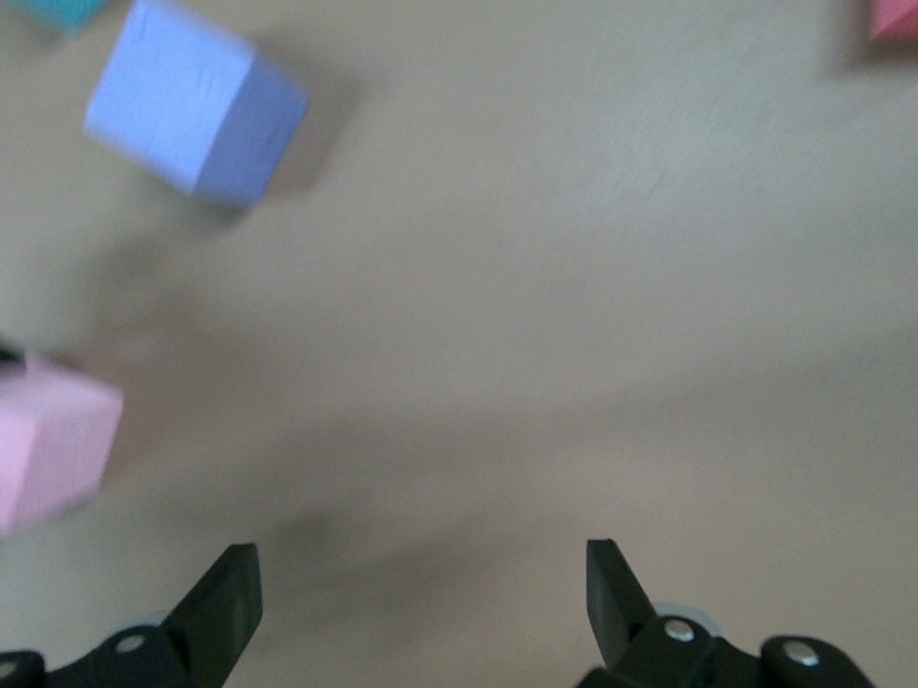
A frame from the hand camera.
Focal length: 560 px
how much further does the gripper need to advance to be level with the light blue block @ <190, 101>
about 3.5 in
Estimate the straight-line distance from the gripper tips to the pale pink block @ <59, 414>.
about 8.5 in
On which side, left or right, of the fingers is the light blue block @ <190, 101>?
left
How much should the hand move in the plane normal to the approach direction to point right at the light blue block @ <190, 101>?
4.1 in to the left; 6.1 in up
